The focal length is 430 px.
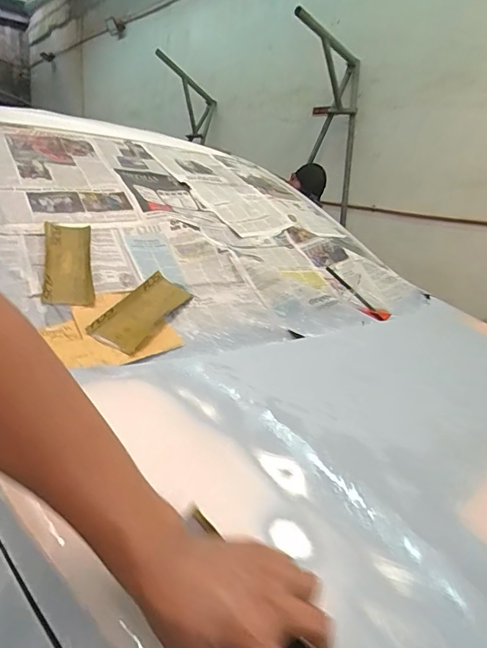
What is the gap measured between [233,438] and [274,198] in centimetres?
108.2

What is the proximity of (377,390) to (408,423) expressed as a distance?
0.302ft

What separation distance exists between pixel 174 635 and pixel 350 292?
0.914m

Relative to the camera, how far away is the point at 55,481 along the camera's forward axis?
1.001ft

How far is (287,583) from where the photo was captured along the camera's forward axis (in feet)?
1.112

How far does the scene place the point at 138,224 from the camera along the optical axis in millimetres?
983

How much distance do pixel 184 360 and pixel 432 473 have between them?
405 mm

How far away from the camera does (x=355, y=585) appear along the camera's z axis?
16.63 inches

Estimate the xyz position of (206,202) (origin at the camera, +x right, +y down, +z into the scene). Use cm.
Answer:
(-10.2, -33.5, 117.7)

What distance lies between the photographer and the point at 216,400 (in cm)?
61.7

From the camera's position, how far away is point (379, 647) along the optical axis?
380mm

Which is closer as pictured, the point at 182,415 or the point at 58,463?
the point at 58,463

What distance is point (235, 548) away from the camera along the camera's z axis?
0.356m

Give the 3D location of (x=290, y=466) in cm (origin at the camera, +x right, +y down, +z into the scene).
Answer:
(5.9, 17.8, 52.9)

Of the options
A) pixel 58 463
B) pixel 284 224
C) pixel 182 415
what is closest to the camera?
pixel 58 463

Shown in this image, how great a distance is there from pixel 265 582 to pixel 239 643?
0.045 meters

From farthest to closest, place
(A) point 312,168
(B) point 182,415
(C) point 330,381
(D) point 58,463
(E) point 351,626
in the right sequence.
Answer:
(A) point 312,168
(C) point 330,381
(B) point 182,415
(E) point 351,626
(D) point 58,463

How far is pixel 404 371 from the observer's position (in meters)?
0.822

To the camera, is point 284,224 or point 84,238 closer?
point 84,238

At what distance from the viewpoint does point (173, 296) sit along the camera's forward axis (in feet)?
2.799

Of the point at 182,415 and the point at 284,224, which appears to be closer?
the point at 182,415

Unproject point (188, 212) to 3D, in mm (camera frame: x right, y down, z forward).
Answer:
(-144, -291, 1111)

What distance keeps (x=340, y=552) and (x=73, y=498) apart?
28.9 centimetres
